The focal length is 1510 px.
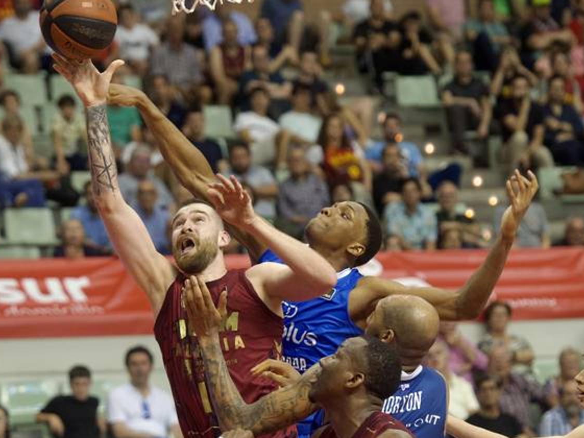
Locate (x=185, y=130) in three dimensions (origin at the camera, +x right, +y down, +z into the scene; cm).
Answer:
(-113, -93, 1597)

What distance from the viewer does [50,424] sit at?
40.6ft

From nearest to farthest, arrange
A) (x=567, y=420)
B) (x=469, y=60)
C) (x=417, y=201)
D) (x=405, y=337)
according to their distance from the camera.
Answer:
(x=405, y=337), (x=567, y=420), (x=417, y=201), (x=469, y=60)

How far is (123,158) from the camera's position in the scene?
15531 mm

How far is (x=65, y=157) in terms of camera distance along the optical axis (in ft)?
51.5

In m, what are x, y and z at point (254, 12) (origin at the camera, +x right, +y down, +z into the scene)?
(-0.49, -2.74, 20.05)

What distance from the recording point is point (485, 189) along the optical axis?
59.8ft

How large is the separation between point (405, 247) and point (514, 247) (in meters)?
1.31

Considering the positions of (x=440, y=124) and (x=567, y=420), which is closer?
(x=567, y=420)

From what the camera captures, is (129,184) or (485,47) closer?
(129,184)

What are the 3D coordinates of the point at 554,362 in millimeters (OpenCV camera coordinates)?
(2565, 1404, 14755)

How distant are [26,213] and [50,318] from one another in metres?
1.54

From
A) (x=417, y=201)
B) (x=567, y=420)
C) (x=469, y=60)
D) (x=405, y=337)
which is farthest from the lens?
(x=469, y=60)

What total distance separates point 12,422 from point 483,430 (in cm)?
646

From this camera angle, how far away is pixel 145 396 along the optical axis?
12.8 m

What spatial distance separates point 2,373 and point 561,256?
5738 mm

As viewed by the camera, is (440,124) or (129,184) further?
(440,124)

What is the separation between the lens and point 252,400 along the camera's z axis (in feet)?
22.4

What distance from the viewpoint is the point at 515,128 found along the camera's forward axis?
18286mm

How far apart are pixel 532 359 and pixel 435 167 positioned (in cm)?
430

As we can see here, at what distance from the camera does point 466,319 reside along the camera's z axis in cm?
759

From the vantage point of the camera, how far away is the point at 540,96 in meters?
19.4

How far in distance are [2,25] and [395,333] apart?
11382mm
